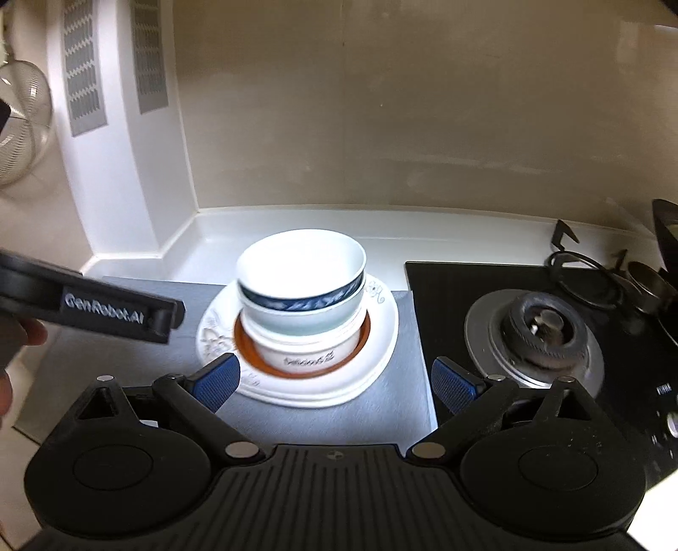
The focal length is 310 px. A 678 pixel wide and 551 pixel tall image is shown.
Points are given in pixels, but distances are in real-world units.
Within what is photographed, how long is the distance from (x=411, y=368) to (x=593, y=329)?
29.3 centimetres

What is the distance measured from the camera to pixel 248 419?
26.7 centimetres

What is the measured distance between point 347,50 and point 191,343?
0.446m

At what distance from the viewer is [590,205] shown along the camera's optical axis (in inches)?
18.84

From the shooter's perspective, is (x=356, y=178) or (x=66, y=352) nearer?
(x=66, y=352)

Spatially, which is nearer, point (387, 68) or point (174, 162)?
point (387, 68)

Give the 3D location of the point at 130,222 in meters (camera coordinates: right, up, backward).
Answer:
(-0.304, 0.089, -0.394)

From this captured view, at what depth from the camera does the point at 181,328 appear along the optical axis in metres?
0.358

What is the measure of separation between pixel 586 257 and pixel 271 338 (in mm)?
583

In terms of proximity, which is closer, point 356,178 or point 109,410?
point 109,410

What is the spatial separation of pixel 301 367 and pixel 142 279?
32.7cm

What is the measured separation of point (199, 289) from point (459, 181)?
1.454 feet

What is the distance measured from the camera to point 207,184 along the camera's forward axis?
1.674 feet

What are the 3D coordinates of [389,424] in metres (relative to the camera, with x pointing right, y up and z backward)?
(0.049, -0.128, -0.264)

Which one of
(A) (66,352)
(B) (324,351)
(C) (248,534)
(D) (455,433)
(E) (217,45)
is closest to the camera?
(C) (248,534)

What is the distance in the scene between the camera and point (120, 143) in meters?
0.320

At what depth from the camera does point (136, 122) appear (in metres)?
0.325

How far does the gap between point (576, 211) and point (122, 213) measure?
0.808 meters

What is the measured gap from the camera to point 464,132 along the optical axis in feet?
1.423

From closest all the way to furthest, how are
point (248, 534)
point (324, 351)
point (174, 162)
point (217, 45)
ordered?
point (248, 534) < point (324, 351) < point (217, 45) < point (174, 162)

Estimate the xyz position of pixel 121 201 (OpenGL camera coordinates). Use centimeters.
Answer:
(-30.8, 11.8, -37.2)

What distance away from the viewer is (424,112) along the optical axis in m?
0.421

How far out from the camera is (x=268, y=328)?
263mm
